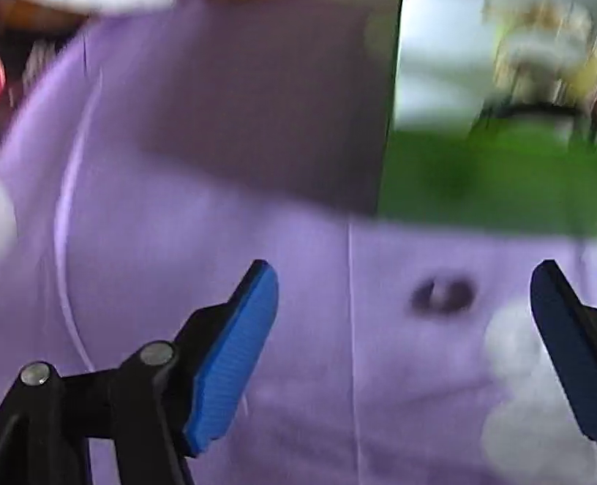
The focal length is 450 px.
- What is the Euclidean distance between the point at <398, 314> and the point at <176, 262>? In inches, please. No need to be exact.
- 4 inches
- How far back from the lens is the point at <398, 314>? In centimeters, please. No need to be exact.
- 18 centimeters
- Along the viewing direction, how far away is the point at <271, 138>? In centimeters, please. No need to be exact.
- 23 centimeters
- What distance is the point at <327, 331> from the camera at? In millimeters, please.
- 183 millimeters
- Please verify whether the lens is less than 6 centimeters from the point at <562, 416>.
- No
